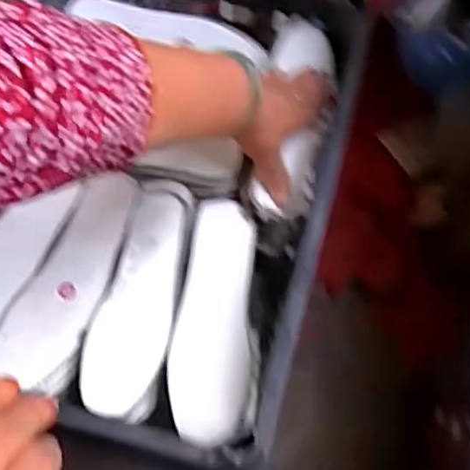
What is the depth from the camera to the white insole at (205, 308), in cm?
53.9
